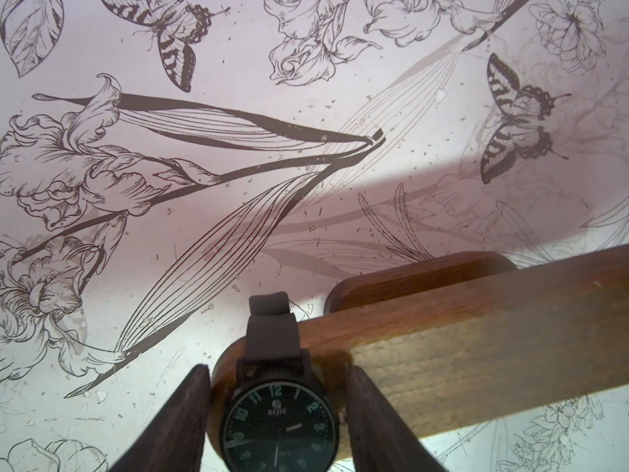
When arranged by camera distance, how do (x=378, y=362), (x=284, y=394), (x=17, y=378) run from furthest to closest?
(x=17, y=378) → (x=378, y=362) → (x=284, y=394)

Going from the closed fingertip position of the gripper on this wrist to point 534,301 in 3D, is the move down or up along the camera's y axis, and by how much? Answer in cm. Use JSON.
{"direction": "up", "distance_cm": 2.6}

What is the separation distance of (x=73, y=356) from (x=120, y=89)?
175 mm

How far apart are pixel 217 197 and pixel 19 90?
0.517ft

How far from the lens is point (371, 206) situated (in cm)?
19.5

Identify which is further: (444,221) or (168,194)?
(444,221)

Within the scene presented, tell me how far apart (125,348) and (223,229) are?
9.9cm

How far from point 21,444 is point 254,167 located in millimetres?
230

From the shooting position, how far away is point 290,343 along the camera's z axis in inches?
3.44

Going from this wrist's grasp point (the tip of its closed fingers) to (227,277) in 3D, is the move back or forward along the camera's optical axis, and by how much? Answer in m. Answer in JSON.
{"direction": "forward", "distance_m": 0.081}

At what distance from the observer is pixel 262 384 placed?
7.6cm

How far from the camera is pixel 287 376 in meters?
0.08

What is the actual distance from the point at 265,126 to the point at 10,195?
182mm

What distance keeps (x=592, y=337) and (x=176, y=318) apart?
0.20 metres

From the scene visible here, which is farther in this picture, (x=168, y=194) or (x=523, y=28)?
(x=523, y=28)

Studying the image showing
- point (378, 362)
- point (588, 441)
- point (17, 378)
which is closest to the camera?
point (378, 362)

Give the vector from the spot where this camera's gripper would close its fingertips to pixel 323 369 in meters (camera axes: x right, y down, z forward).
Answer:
(0.015, -0.004, 0.001)

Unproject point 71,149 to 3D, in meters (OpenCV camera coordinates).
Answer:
(-0.169, -0.057, 0.163)

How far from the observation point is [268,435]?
0.08 metres

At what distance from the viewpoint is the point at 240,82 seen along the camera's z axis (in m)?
0.18

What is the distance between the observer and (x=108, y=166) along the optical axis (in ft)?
0.55

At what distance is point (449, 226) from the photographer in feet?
0.67

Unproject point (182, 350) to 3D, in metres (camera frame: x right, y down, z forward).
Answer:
(-0.089, 0.072, 0.169)

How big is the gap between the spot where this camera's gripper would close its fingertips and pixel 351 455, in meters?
0.04

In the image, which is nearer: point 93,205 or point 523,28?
point 93,205

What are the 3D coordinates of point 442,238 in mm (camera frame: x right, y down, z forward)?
(89, 2, 202)

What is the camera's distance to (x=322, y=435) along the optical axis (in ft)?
0.26
